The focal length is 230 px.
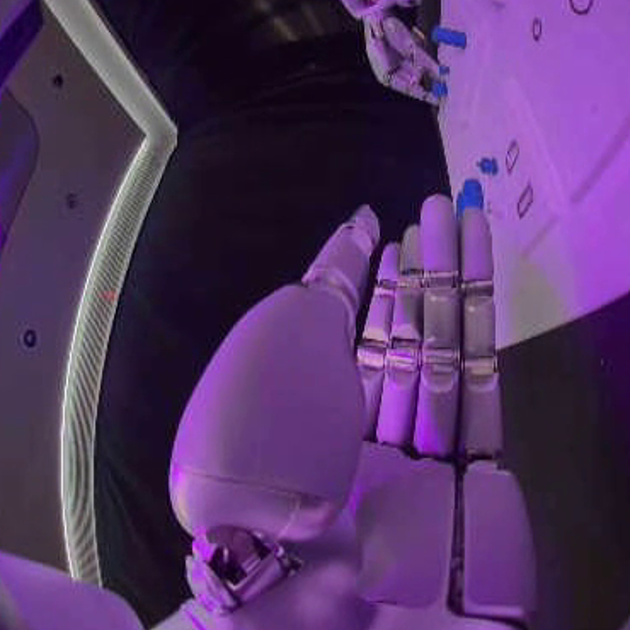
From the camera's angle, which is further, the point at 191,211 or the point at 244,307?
the point at 191,211

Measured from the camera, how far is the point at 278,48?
90.4 cm

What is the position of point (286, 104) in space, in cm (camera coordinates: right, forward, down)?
(-15.7, 99.5, -85.9)

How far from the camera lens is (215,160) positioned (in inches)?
43.66

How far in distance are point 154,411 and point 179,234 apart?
2.273 ft

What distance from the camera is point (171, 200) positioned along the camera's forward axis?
1.191 m

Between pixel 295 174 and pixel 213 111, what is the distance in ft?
3.467

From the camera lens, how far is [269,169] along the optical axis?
91.7 cm

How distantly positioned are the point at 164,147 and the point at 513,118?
2059 millimetres

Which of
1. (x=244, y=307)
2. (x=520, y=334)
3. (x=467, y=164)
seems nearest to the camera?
(x=520, y=334)

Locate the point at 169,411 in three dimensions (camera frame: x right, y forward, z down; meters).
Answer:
(-0.584, 0.800, 0.309)

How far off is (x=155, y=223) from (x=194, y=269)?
599mm

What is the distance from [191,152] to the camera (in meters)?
1.272

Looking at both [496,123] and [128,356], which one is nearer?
[496,123]

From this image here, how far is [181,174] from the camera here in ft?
4.047

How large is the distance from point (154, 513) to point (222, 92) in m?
1.877

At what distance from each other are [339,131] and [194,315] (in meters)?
0.842

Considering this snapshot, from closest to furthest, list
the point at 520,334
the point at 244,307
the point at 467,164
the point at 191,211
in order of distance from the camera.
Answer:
the point at 520,334
the point at 467,164
the point at 244,307
the point at 191,211

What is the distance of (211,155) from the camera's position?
3.754 ft

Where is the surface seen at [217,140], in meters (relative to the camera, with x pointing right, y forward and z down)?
(-0.603, 1.177, -0.833)

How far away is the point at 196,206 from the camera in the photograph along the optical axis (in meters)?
1.053

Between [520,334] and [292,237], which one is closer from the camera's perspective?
[520,334]

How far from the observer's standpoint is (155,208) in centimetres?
125.4
